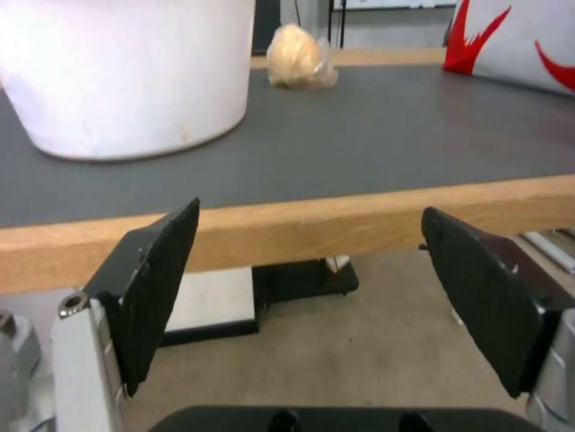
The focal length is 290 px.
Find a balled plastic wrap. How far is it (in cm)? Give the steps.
Position in the image: (298, 59)
Opposite edges: (267, 56), (329, 56)
Span in pixels = 329 - 267 = 62 px
Actual span ~ 8.5 cm
Distance from the camera = focal length * actual span / span in pixels = 290 * 8.5 / 62 = 39.8 cm
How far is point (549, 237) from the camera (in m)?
1.559
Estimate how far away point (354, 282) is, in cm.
125.0
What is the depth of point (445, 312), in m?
1.221
